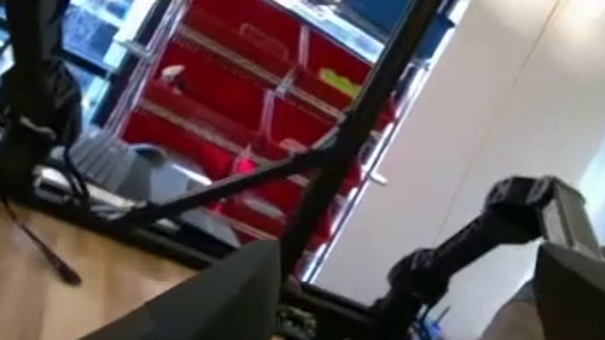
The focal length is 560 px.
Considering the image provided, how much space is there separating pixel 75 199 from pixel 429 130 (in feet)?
8.216

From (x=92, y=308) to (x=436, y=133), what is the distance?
267.6cm

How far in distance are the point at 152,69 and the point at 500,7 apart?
1.820 m

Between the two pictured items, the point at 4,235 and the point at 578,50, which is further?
the point at 578,50

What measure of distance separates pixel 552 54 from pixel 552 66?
0.067 m

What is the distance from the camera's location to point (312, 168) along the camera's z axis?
79.2 centimetres

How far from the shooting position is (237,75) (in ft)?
8.851

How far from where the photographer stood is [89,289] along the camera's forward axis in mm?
548

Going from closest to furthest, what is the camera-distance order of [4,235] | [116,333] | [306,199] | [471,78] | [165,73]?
[116,333] < [4,235] < [306,199] < [165,73] < [471,78]

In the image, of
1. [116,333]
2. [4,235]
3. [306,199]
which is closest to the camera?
[116,333]

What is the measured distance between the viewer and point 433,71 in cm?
294.2

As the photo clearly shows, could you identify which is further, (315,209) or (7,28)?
(315,209)

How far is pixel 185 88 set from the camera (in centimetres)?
267.8

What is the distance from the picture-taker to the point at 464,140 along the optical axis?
9.969ft

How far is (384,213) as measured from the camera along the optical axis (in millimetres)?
3055

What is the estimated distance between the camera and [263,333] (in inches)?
3.70

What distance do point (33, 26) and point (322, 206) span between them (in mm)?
414

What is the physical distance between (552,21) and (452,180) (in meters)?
1.045

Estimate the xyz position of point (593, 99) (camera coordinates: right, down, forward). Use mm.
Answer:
(1699, -414, 3107)

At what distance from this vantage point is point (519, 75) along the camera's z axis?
301.4 centimetres

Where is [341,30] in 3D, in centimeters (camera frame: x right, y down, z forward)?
(19.7, -68.3, 272.6)

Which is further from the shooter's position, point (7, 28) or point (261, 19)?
point (261, 19)

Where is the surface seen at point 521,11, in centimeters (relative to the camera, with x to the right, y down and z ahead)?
(119.6, -86.9, 294.9)
